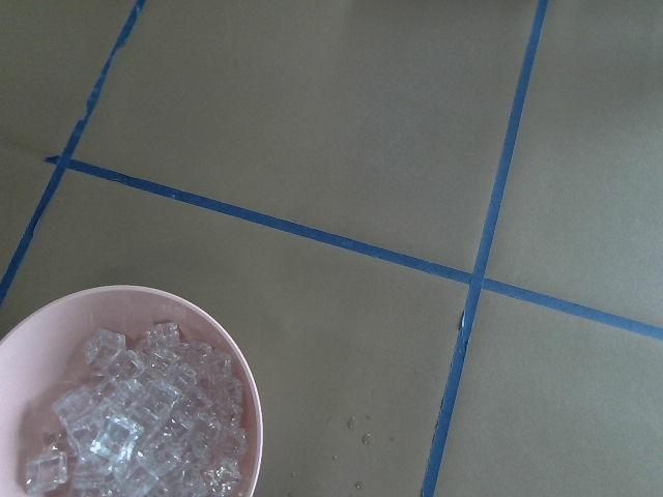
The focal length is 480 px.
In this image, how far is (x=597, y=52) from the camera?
0.483 m

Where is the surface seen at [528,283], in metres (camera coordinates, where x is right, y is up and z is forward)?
(0.175, -0.032, 0.427)

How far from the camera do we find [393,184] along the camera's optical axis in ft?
1.477

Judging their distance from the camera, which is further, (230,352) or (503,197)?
(503,197)

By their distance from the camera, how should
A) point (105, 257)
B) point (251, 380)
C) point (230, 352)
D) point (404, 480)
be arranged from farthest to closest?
point (105, 257) → point (404, 480) → point (230, 352) → point (251, 380)

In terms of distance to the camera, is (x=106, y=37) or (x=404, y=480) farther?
(x=106, y=37)

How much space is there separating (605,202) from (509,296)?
131 millimetres

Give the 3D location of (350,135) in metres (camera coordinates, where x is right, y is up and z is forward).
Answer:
(0.017, 0.108, 0.462)

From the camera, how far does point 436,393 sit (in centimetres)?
40.5

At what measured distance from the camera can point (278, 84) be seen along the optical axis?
47.6cm

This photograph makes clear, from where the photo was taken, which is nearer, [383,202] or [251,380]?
[251,380]

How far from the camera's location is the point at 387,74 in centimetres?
47.8

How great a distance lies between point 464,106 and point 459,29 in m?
0.087

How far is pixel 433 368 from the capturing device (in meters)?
0.410

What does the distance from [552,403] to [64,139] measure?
507mm

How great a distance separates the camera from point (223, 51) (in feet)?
1.591

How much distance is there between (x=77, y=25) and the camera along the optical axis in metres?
0.493

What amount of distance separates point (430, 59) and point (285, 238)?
0.234m

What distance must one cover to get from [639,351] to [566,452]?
11.0cm

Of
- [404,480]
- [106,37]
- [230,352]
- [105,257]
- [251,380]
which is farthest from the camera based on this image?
[106,37]

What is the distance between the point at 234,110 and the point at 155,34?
0.121 meters

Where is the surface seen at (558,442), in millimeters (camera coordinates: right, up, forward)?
(187, -162, 396)

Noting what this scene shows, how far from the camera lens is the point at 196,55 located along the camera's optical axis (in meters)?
0.484
